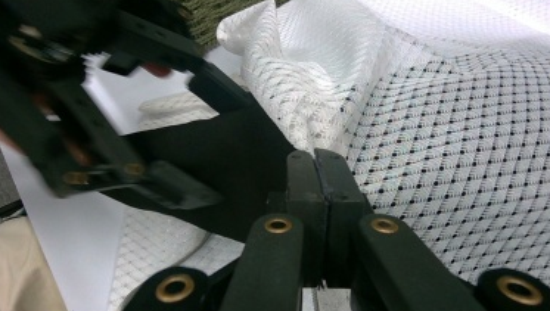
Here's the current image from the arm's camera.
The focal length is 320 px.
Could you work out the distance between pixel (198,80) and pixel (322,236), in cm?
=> 14.8 centimeters
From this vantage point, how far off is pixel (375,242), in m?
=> 0.066 meters
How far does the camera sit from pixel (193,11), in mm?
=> 273 millimeters
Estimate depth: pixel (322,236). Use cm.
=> 8.0 centimeters
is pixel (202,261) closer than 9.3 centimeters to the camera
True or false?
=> false
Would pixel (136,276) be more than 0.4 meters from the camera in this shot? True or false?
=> false
